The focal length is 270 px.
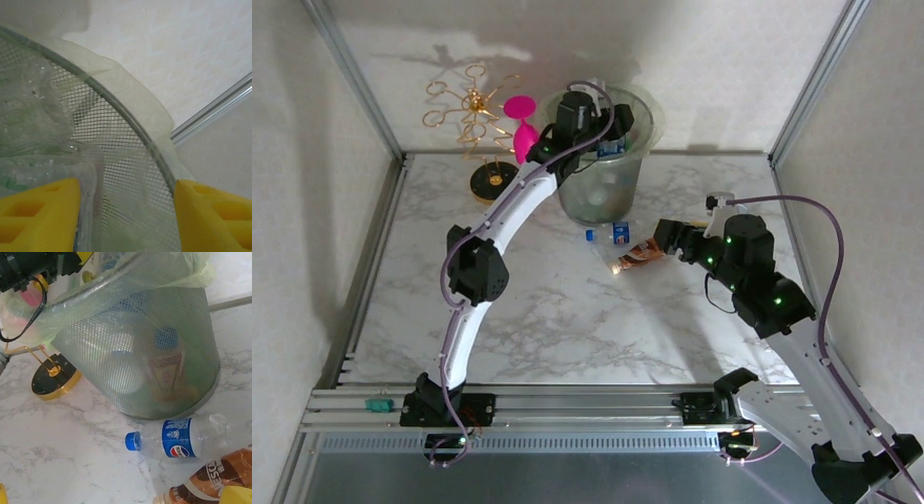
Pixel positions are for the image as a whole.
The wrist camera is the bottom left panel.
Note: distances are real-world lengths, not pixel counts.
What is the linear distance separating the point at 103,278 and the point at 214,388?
294mm

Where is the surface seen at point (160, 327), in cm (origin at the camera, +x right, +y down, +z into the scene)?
(4.0, -5.8, 32.4)

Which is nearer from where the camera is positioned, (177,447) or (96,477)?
(177,447)

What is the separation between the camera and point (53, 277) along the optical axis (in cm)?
28.0

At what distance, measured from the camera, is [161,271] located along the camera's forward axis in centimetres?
27.8

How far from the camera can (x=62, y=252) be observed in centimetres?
25.3

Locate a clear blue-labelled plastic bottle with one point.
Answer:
(177, 438)

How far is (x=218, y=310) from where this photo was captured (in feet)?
1.941

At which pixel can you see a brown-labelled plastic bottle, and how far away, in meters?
(222, 478), 0.318 meters

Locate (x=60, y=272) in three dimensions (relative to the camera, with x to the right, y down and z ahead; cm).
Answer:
(-6.7, -10.7, 27.9)

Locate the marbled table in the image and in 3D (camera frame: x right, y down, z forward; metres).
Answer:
(50, 496), at (-0.139, 0.217, 0.478)

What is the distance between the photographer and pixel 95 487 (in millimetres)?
450

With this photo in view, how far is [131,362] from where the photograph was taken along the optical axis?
0.348 meters

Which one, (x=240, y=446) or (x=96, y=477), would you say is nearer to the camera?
(x=240, y=446)

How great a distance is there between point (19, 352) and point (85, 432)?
495 millimetres

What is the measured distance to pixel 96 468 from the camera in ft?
1.553

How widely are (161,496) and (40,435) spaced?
1.105ft

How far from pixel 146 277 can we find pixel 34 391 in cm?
49.4

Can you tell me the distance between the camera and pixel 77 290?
26.5 centimetres

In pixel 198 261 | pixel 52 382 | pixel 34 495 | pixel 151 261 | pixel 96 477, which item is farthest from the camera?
pixel 52 382
